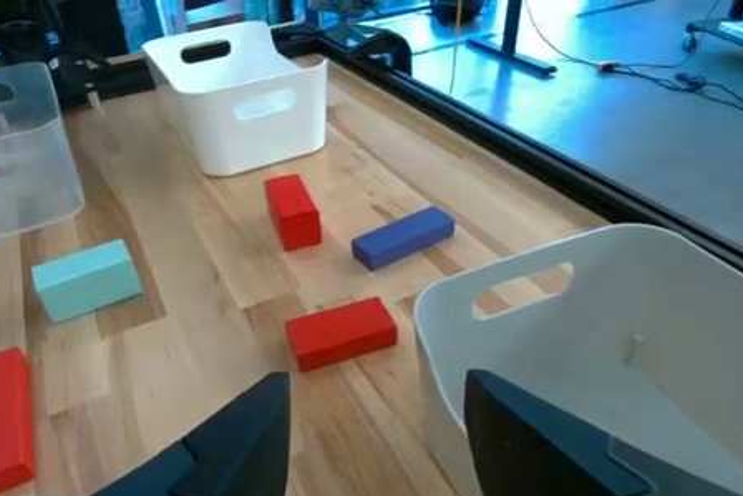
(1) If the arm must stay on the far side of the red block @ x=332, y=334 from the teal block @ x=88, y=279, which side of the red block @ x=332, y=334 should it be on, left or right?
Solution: Right
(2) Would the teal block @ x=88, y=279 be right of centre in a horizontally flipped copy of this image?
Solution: Yes
